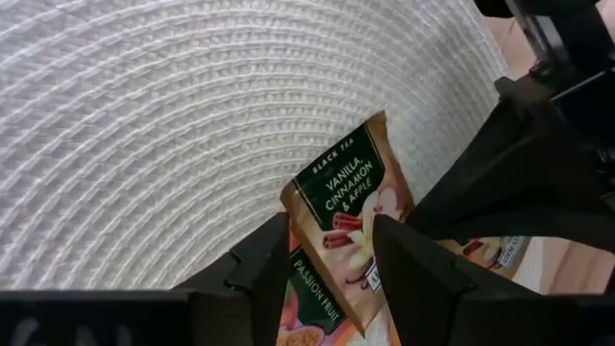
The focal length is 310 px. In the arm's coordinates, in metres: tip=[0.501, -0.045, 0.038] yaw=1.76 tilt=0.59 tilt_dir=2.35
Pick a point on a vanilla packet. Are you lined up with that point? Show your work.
Vanilla packet: pixel (347, 192)
Where the gripper would land: (312, 221)
Offset right in the image ≈ 0.016 m
Offset up in the image ≈ 0.011 m
Image right, in the arm's axes = (cos(yaw), sin(yaw)) = (cos(1.76), sin(1.76)) = (-0.188, 0.982)
Image up, in the arm's axes = (-sin(yaw), cos(yaw)) = (-0.982, -0.188)
Move = offset right × image right + offset up × image up = 0.016 × (-0.188, 0.982) + 0.011 × (-0.982, -0.188) = (-0.014, 0.014) m
New position = tip + move = (0.501, -0.045) + (-0.014, 0.014) = (0.487, -0.031) m
Distance to move = √((-0.014)² + 0.014²) = 0.01980 m
Lined up (within 0.02 m)? 0.01980 < 0.02, so yes
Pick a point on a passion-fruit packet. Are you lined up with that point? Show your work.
Passion-fruit packet: pixel (307, 307)
Where the gripper would land: (312, 221)
Offset right in the image ≈ -0.002 m
Offset up in the image ≈ -0.035 m
Image right, in the arm's axes = (cos(yaw), sin(yaw)) = (cos(1.76), sin(1.76)) = (-0.188, 0.982)
Image up, in the arm's axes = (-sin(yaw), cos(yaw)) = (-0.982, -0.188)
Move = offset right × image right + offset up × image up = -0.002 × (-0.188, 0.982) + (-0.035) × (-0.982, -0.188) = (0.035, 0.005) m
New position = tip + move = (0.501, -0.045) + (0.035, 0.005) = (0.536, -0.040) m
Distance to move = √(0.035² + 0.005²) = 0.035 m
Lined up (within 0.02 m)? 0.035 ≥ 0.02, so no
